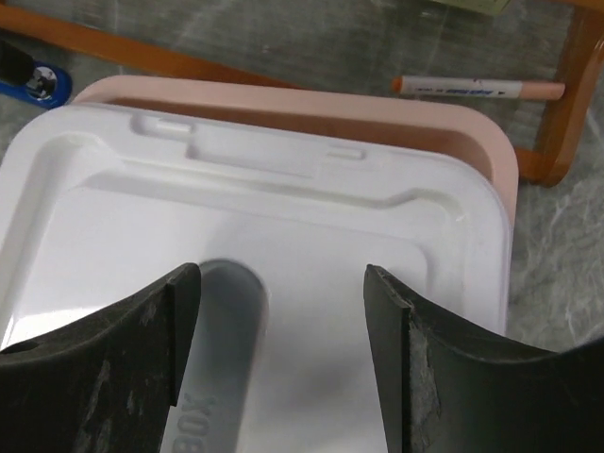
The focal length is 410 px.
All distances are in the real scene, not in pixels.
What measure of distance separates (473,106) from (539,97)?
4.5 centimetres

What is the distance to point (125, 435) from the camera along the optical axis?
3.48 inches

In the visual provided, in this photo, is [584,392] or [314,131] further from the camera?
[314,131]

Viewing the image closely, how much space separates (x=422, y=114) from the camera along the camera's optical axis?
185mm

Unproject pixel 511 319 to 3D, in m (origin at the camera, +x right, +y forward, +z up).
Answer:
(0.162, 0.317, -0.072)

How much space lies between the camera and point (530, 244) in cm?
31.8

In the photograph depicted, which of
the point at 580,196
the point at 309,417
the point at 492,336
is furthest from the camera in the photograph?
the point at 580,196

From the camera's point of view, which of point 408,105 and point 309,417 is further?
point 408,105

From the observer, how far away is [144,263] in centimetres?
16.2

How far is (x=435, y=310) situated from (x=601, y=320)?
29.5 centimetres

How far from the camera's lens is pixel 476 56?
327 mm

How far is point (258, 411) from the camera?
150 mm

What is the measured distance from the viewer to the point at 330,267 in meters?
0.16

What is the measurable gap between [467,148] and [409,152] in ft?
0.14

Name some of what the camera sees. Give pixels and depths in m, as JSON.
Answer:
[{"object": "white lid", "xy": [313, 217], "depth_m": 0.162}, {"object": "pink bin", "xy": [295, 102], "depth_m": 0.188}]

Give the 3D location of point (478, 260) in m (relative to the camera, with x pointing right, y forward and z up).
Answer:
(0.064, 0.149, -0.012)

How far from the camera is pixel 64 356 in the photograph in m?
0.07
